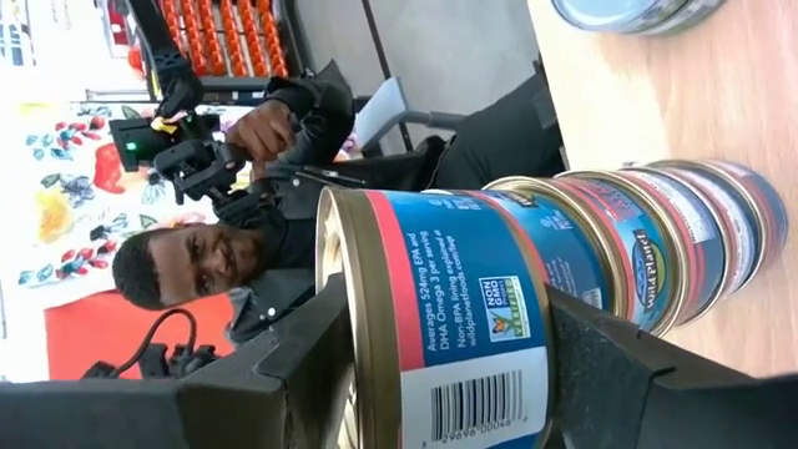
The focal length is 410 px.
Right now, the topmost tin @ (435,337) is 1.2 in from the gripper tips.
